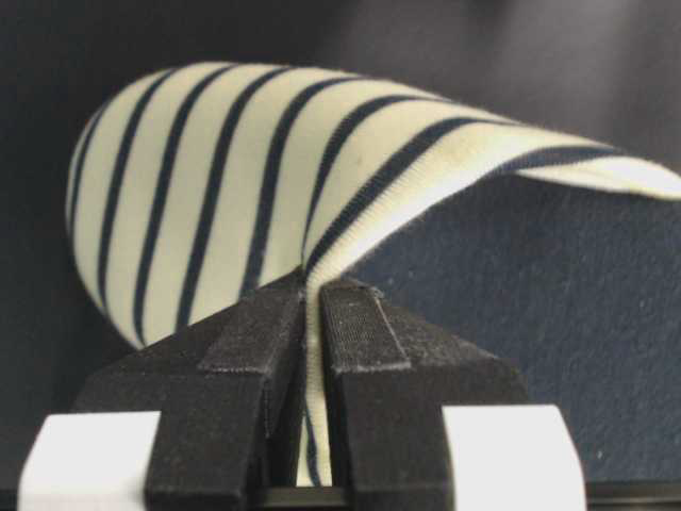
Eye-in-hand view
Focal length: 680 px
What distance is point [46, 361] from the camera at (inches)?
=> 9.2 inches
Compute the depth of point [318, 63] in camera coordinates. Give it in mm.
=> 220 millimeters
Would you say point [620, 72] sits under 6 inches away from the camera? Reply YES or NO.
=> NO
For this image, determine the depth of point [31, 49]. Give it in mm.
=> 221 millimeters
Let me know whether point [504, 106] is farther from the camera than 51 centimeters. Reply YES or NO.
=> NO
